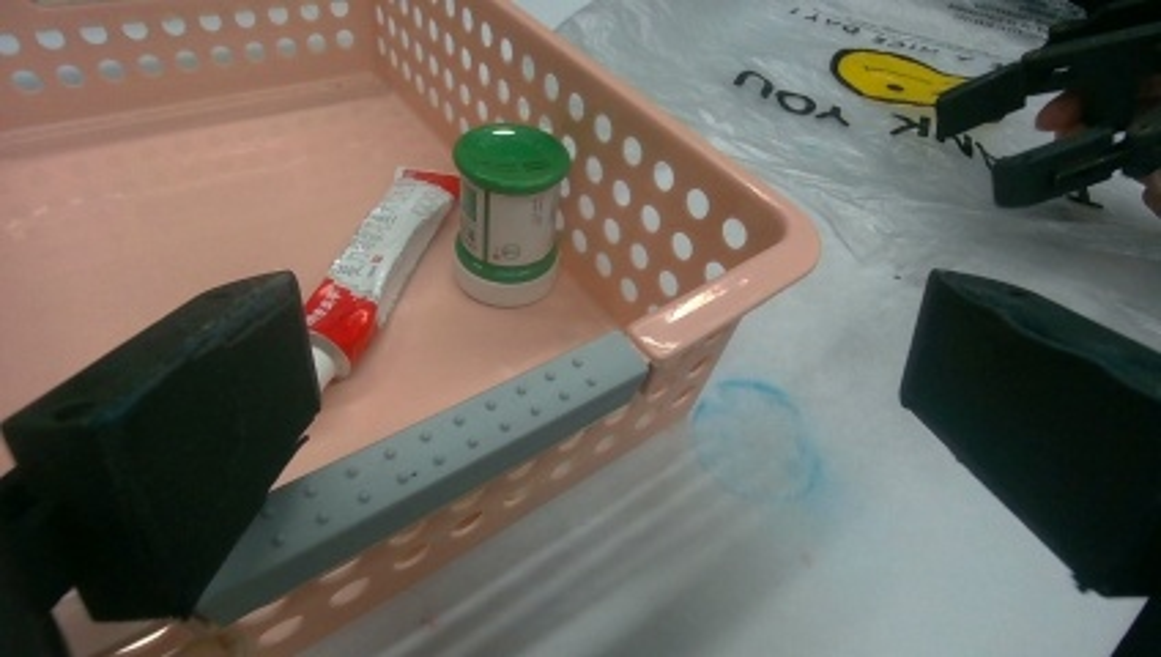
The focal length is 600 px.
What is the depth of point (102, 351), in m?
0.194
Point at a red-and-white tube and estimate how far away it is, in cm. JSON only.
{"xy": [373, 253], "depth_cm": 21.3}
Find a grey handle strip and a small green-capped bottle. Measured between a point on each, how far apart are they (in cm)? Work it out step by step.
Grey handle strip: pixel (439, 458), depth ~ 9.3 cm
Small green-capped bottle: pixel (507, 212), depth ~ 19.7 cm
Difference across the image ~ 5.9 cm
Depth difference = 19.7 - 9.3 = 10.4 cm
Straight-line distance = sqrt(difference across the image**2 + depth difference**2) = sqrt(5.9**2 + 10.4**2) = 12.0 cm
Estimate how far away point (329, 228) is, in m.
0.246
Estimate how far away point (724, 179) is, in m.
0.162
